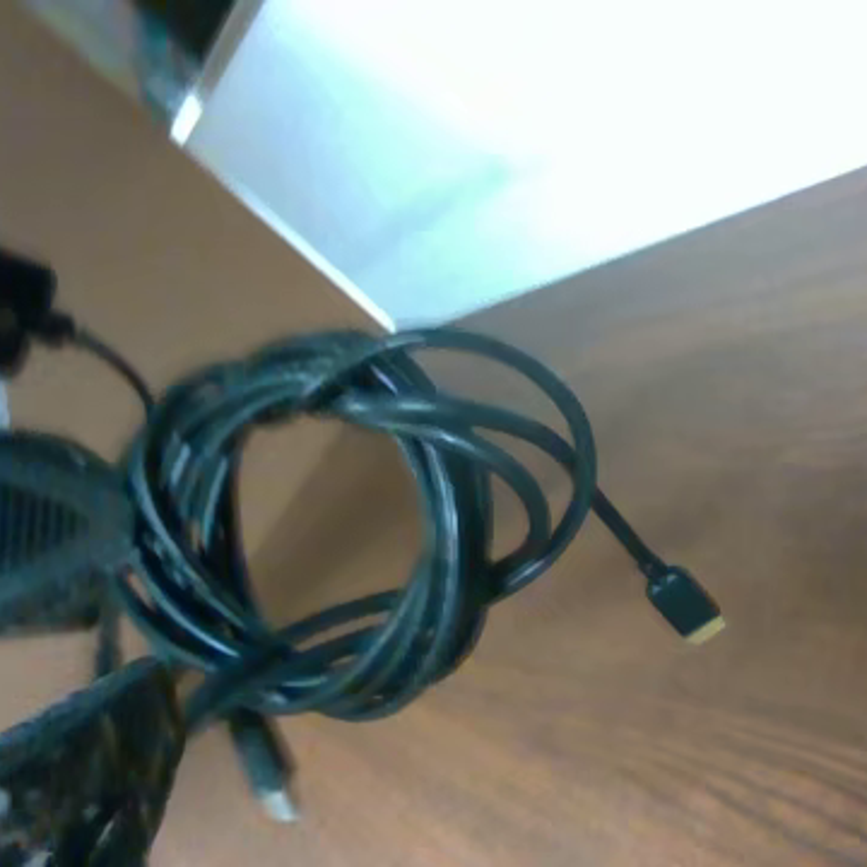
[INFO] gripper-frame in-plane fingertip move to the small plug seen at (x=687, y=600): right: 2 in; down: 3 in
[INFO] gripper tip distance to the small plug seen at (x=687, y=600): 7 in
